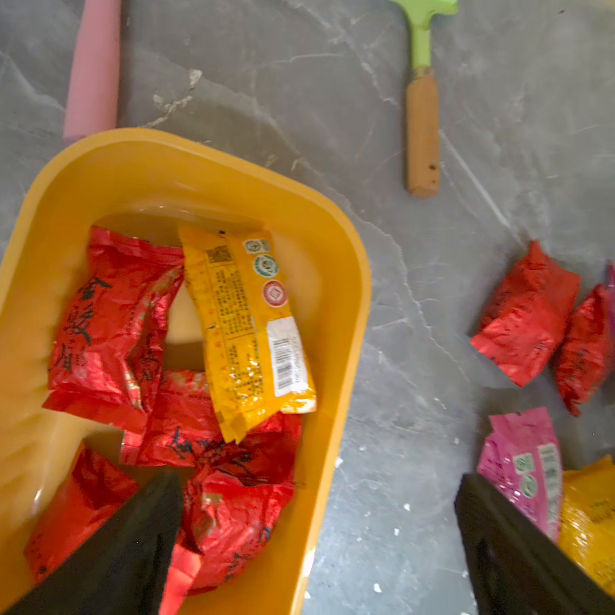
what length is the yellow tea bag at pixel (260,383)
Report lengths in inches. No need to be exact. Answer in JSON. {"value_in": 4}
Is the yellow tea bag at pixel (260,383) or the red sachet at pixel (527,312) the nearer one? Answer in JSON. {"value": "yellow tea bag"}
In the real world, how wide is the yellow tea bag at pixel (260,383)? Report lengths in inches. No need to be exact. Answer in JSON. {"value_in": 2}
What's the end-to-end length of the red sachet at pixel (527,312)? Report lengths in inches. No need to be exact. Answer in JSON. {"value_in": 4}
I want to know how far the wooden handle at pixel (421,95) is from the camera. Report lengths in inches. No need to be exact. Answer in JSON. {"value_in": 10}
